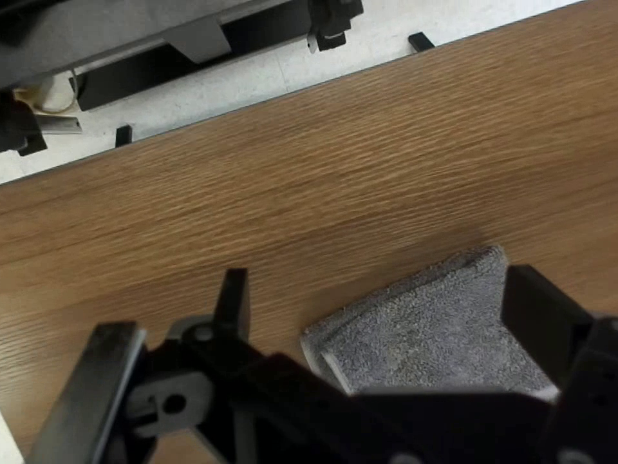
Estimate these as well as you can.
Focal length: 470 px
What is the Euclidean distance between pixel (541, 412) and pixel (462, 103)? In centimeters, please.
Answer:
32.4
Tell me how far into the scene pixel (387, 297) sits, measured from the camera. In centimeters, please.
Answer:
39.4
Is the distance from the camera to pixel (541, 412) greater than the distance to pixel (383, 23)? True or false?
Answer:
false
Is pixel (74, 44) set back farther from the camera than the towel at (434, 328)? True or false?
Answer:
false
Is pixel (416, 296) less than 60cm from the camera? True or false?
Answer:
true
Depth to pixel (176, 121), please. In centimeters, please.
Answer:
101.9
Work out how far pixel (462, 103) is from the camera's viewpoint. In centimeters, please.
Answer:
37.4
